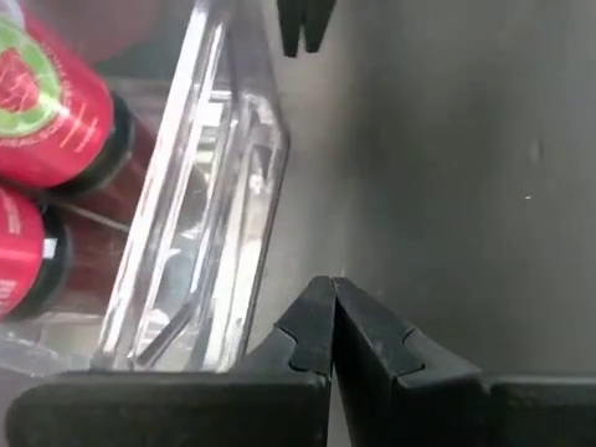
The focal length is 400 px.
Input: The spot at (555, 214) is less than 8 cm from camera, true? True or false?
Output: False.
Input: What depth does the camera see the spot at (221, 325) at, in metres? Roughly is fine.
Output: Approx. 0.18 m.
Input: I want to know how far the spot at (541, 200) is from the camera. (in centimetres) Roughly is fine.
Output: Approx. 16 cm.
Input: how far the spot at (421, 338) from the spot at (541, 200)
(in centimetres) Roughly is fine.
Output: Approx. 12 cm.
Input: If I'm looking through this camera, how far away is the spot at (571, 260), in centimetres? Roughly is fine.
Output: Approx. 15 cm.
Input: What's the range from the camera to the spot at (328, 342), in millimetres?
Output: Approx. 69 mm.
